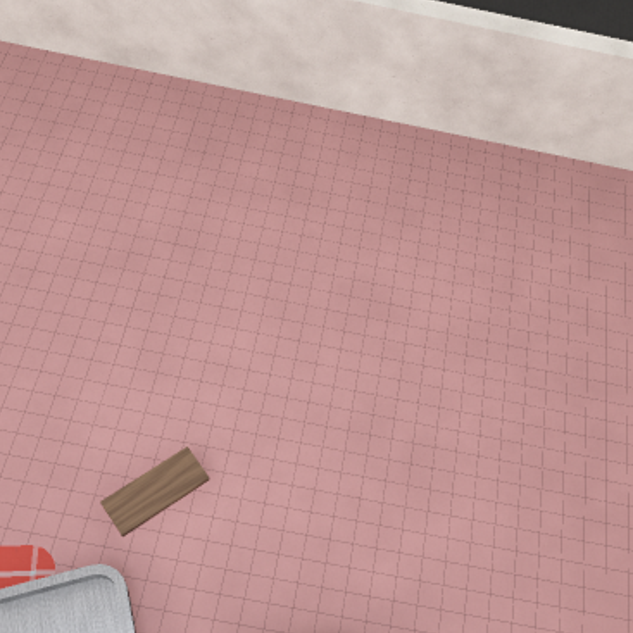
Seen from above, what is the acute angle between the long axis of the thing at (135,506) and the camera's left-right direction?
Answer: ~37 deg
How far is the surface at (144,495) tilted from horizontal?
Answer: ~0 deg
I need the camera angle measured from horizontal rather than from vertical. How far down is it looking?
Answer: ~60 deg
